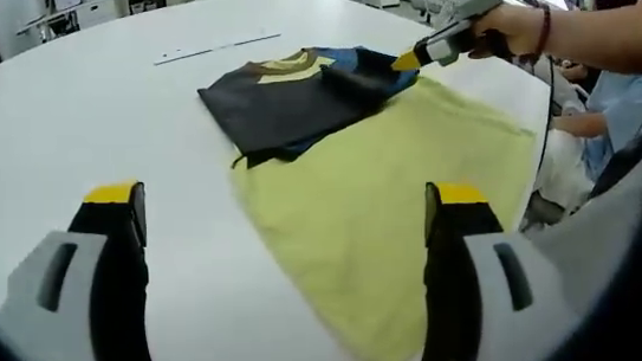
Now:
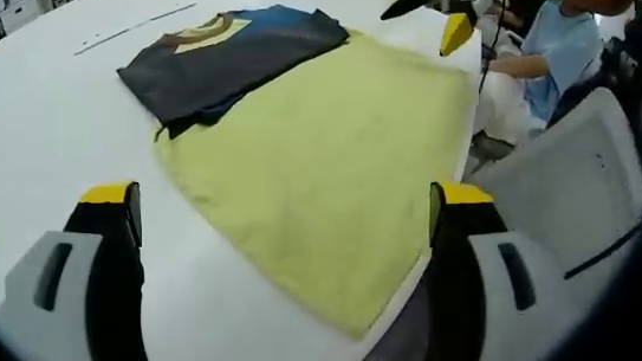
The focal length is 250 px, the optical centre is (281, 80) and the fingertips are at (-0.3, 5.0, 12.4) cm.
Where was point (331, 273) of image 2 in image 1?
[376, 315]
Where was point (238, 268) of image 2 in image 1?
[290, 299]
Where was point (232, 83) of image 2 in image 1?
[313, 122]
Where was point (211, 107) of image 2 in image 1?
[291, 143]
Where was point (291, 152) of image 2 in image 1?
[363, 197]
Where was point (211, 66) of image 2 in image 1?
[293, 102]
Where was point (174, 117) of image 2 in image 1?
[255, 149]
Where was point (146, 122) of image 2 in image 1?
[224, 148]
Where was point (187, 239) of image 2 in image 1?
[244, 264]
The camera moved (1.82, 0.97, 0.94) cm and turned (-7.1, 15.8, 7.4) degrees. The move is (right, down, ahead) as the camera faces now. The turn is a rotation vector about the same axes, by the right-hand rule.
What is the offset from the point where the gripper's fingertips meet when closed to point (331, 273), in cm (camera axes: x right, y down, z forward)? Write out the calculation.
In image 1: (376, 315)
Lens distortion: too large to triangulate
Depth ≈ 12.9 cm
Right of the camera ≈ 3.3 cm
Down from the camera ≈ 13.0 cm
Offset = (right, down, depth) − fingertips = (3.3, 13.0, 12.9) − (-0.3, 5.0, 12.4) = (3.6, 8.0, 0.5) cm
Would closing now pinch that exact spot? no
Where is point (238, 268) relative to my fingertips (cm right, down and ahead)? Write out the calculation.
In image 1: (290, 299)
Lens distortion: too large to triangulate
Depth ≈ 13.2 cm
Right of the camera ≈ -2.9 cm
Down from the camera ≈ 12.6 cm
Offset = (right, down, depth) − fingertips = (-2.9, 12.6, 13.2) − (-0.3, 5.0, 12.4) = (-2.6, 7.6, 0.8) cm
Would closing now pinch that exact spot? no
